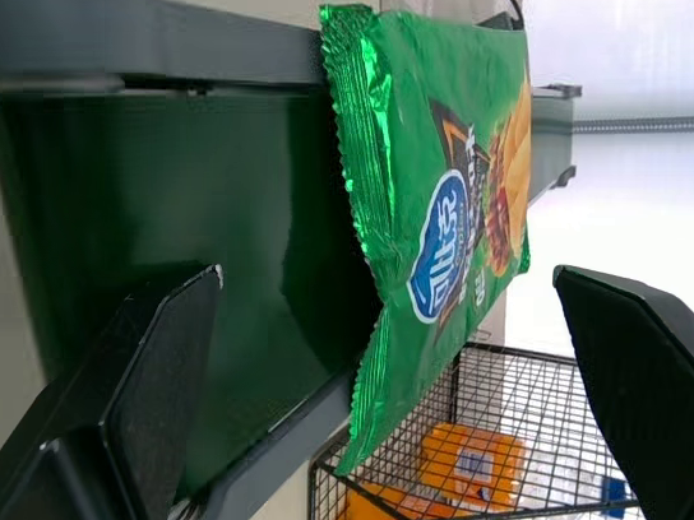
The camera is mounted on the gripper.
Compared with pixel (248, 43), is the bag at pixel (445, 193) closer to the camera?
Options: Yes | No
No
